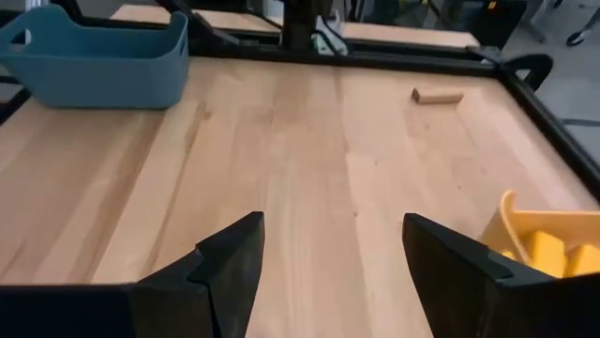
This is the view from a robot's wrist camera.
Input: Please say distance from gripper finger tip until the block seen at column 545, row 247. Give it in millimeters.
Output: about 273 millimeters
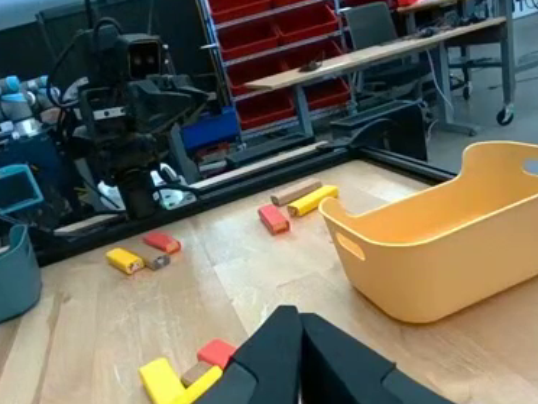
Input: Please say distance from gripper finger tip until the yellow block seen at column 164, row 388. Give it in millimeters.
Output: about 271 millimeters
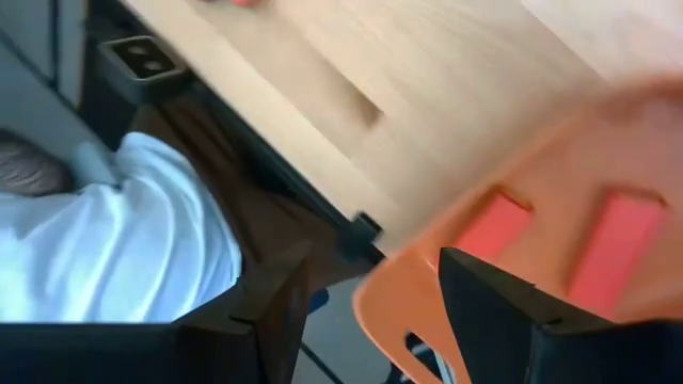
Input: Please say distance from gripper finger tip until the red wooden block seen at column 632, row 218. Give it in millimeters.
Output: about 161 millimeters
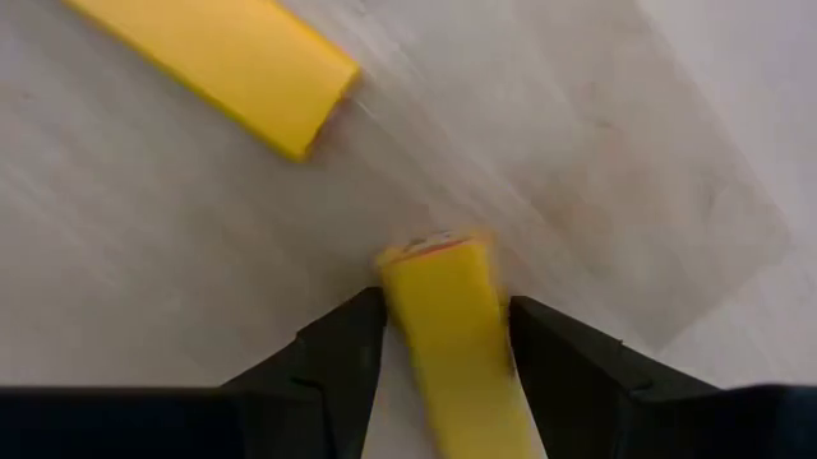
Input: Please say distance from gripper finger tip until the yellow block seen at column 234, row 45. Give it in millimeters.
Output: about 76 millimeters
